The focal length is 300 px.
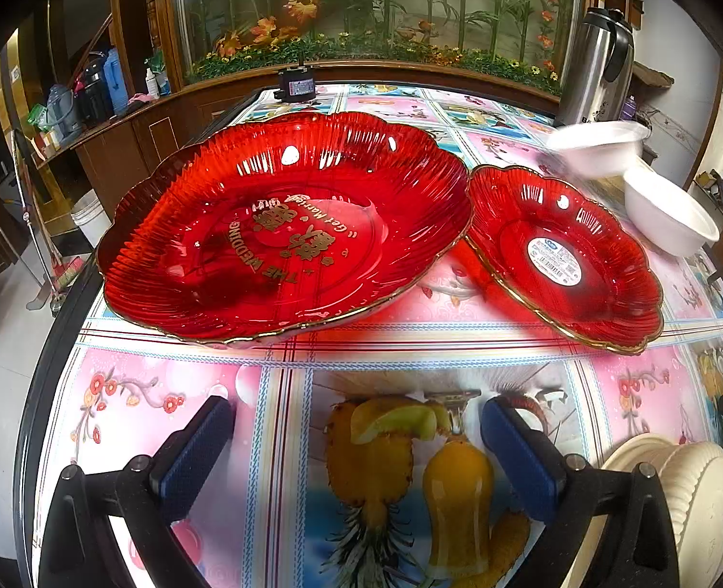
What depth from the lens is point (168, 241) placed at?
0.16m

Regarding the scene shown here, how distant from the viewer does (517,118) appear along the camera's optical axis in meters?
0.41

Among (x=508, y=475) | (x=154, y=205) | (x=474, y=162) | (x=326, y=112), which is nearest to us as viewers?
(x=508, y=475)

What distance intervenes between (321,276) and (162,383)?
0.328 feet

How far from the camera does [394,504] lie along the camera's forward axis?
0.09 metres

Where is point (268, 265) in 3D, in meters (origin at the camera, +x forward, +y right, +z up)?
(0.161, -0.053, 0.017)

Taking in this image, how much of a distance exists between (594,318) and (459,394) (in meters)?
0.11

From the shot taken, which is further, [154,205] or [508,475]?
[154,205]

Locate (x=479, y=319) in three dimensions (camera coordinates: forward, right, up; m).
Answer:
(0.141, 0.060, -0.012)

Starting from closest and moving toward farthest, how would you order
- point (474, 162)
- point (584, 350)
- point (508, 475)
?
1. point (508, 475)
2. point (584, 350)
3. point (474, 162)

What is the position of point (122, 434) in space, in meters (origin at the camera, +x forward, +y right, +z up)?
(0.094, -0.115, -0.065)

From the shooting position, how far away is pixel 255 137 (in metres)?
0.19

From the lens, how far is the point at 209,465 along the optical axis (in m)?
0.08

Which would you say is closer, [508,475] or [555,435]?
[508,475]

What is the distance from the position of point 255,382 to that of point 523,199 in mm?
218

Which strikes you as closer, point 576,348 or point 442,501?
point 442,501

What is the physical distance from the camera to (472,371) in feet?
0.40

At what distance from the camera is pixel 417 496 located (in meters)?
0.09

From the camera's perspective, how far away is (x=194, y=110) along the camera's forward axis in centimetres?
96.8

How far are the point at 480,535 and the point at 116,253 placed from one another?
0.22 metres

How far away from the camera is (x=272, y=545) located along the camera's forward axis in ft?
0.24

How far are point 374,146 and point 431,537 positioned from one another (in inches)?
8.78

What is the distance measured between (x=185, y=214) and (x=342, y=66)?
3.649 feet
